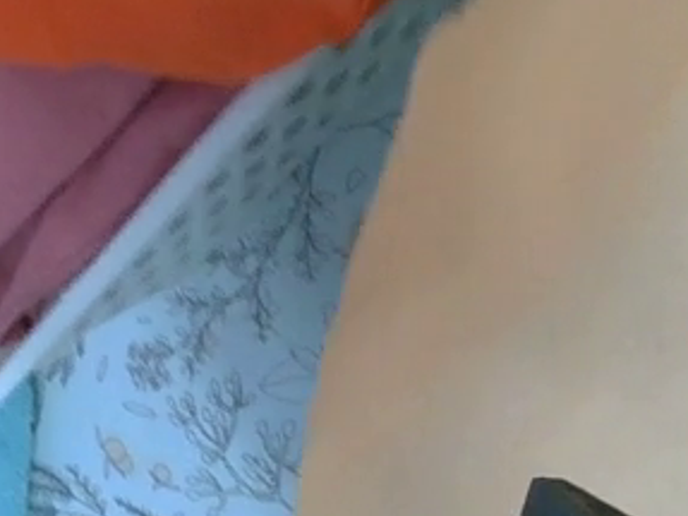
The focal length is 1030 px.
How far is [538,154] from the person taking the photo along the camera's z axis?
24.5 centimetres

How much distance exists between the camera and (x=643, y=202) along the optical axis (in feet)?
0.778

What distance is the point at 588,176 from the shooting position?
0.791 feet

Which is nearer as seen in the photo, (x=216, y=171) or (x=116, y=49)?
(x=116, y=49)

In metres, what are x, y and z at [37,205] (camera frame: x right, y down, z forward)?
(-0.064, -0.011, 0.213)

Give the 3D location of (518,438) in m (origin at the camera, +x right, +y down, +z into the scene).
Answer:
(0.044, 0.046, 0.266)

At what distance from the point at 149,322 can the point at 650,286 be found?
0.153m

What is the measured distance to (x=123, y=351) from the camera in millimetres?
328

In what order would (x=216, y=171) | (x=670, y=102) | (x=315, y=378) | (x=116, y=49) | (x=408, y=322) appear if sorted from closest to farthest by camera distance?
(x=116, y=49), (x=216, y=171), (x=670, y=102), (x=408, y=322), (x=315, y=378)

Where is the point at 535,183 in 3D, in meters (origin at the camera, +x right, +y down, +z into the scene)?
(0.044, -0.017, 0.247)

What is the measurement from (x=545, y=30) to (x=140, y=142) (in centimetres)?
9.4

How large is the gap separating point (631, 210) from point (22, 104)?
0.134 m

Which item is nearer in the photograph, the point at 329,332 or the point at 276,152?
the point at 276,152

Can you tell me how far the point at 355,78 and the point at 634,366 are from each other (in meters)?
0.094

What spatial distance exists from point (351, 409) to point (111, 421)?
99mm

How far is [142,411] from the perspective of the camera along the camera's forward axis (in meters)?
0.332

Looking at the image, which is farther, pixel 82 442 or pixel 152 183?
pixel 82 442

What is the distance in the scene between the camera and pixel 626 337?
0.246m

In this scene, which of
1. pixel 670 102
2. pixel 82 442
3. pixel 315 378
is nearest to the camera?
pixel 670 102

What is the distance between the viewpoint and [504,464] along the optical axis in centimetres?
27.0

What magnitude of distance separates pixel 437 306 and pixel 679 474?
7.0 centimetres

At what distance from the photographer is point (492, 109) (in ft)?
0.805

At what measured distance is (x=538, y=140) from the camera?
0.244 metres
